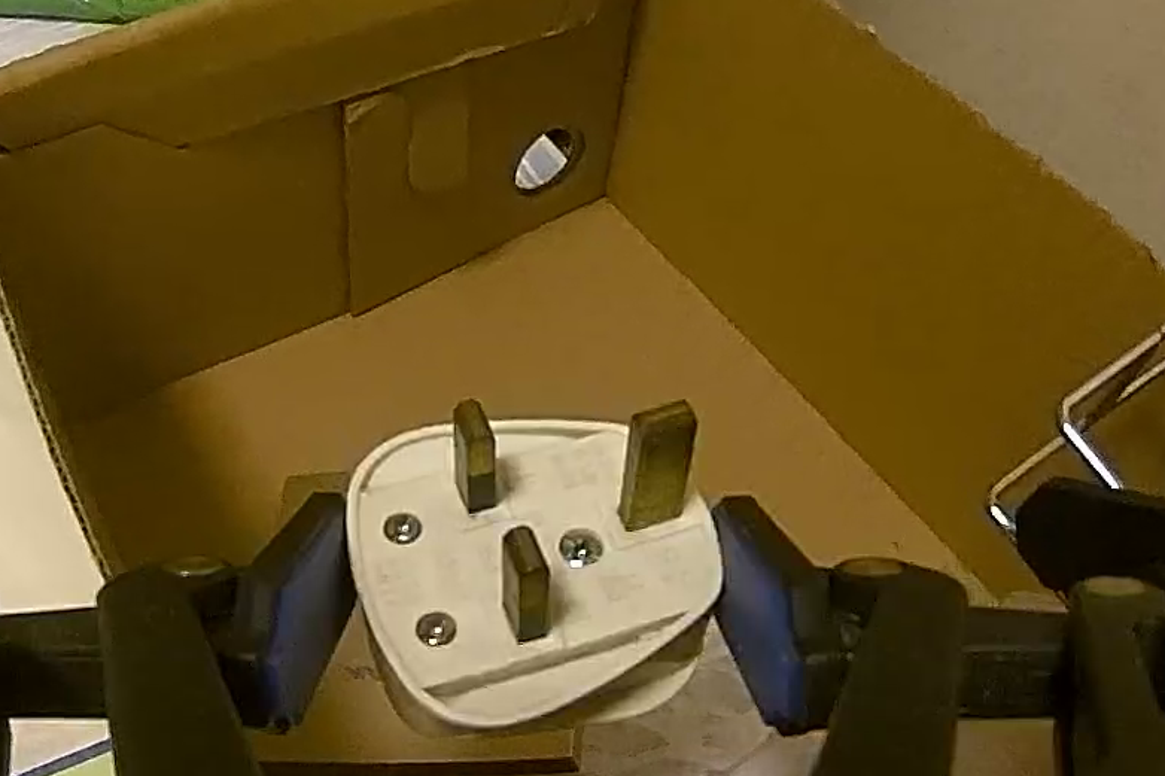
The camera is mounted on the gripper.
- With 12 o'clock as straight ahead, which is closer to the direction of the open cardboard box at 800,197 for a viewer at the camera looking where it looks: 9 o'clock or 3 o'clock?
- 3 o'clock.
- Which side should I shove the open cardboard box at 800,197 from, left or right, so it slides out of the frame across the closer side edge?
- Left.
